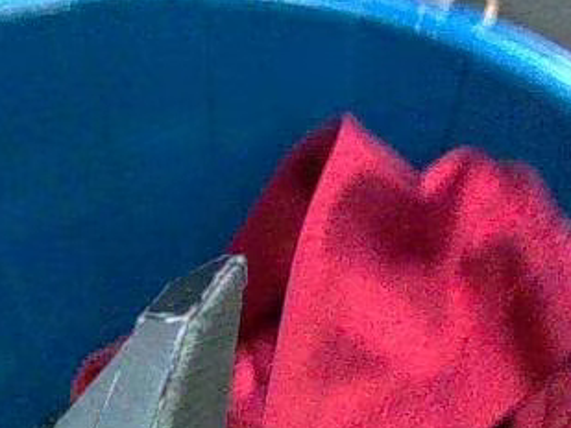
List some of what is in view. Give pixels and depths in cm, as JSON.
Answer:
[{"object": "red garment", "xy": [429, 336], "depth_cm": 19.9}]

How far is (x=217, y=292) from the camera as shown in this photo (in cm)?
9.9

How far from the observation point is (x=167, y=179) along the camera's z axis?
0.976ft

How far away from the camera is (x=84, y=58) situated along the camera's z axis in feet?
0.850

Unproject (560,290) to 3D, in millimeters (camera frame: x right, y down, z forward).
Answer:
(72, 20, 195)

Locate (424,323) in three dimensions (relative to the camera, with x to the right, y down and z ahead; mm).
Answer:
(37, 29, 201)

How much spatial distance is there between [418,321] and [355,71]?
9.3cm

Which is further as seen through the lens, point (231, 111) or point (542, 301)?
point (231, 111)

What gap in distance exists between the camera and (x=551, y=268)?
0.649ft

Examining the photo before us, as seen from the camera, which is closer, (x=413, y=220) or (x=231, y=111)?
(x=413, y=220)

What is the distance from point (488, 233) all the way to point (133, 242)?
6.20 inches

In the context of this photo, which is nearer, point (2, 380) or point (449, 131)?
point (449, 131)

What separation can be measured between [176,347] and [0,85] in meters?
0.197

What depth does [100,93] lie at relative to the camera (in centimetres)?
26.9

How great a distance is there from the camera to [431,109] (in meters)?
0.242

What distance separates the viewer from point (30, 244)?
0.985 feet

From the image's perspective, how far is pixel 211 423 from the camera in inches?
3.68

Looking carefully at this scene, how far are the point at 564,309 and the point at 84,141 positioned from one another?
6.93 inches
